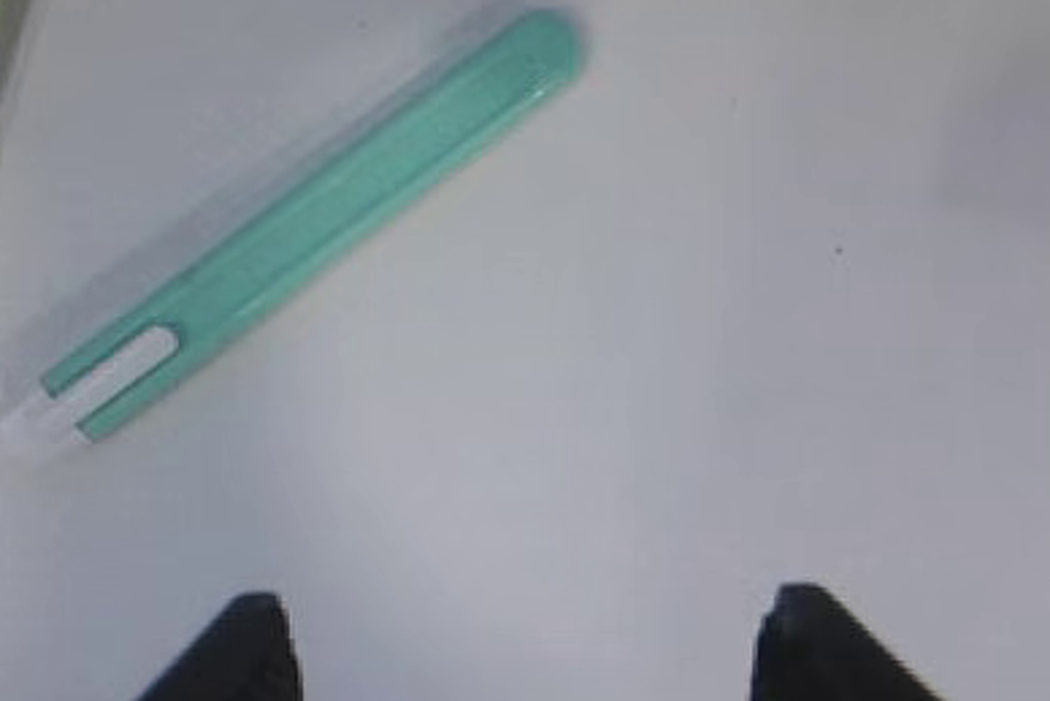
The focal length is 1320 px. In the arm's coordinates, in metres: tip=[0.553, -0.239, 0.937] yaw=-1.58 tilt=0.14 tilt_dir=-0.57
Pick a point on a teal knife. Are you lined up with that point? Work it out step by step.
Teal knife: at (296, 239)
Going straight down, the gripper lands at: (448, 255)
Gap right in the image ≈ -0.029 m
Gap up in the image ≈ 0.005 m
Image right, in the arm's axes = (cos(yaw), sin(yaw)) = (cos(-1.58), sin(-1.58)) = (-0.009, -1.000)
Image up, in the arm's axes = (-sin(yaw), cos(yaw)) = (1.000, -0.009)
Move = gap right · image right + gap up · image up = -0.029 · (-0.009, -1.000) + 0.005 · (1.000, -0.009) = (0.005, 0.029) m
New position = tip + move = (0.553, -0.239) + (0.005, 0.029) = (0.558, -0.210) m
Length of the move = √(0.005² + 0.029²) = 0.029 m
Lined up (within 0.02 m)? 0.029 ≥ 0.02, so no
